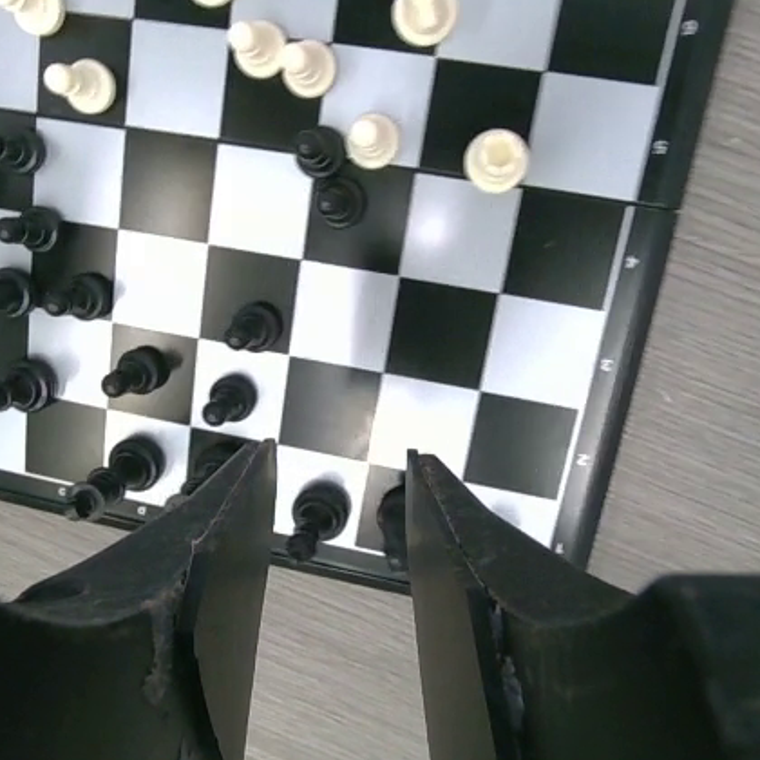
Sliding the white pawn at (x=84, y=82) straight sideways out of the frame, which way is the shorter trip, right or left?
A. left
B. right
A
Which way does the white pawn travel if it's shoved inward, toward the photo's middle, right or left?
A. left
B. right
B
